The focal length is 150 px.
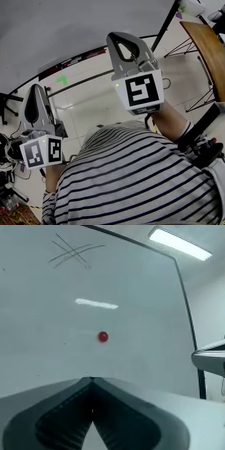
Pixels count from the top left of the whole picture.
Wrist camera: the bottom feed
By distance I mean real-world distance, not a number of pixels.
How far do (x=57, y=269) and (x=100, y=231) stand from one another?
267mm

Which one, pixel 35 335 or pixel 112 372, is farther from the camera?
pixel 112 372

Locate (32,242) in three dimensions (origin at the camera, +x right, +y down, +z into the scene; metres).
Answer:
(-0.231, -0.272, 0.351)

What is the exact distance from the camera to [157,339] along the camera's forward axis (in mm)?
550

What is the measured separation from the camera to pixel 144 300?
1.805 feet

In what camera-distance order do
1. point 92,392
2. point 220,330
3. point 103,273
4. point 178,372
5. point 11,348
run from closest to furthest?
1. point 92,392
2. point 11,348
3. point 103,273
4. point 178,372
5. point 220,330

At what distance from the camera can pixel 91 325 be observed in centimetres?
42.3

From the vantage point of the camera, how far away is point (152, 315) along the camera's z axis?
1.835ft

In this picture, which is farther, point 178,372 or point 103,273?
point 178,372

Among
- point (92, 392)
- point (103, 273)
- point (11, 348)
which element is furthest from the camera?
point (103, 273)

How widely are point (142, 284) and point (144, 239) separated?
7.104 ft

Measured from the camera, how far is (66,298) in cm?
39.2

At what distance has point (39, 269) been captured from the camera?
1.176ft

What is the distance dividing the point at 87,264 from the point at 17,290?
0.761ft

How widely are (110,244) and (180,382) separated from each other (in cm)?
58.9

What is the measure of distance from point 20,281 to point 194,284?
3.694 meters

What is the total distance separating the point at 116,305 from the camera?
1.567 feet

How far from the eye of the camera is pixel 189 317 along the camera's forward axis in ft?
2.281

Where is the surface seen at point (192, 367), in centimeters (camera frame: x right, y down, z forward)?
(34.6, 13.6, 64.4)

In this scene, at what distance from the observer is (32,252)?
35.1cm

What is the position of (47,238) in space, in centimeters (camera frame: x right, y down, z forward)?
(-19.8, -30.0, 37.7)

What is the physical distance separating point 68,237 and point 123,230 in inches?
78.31
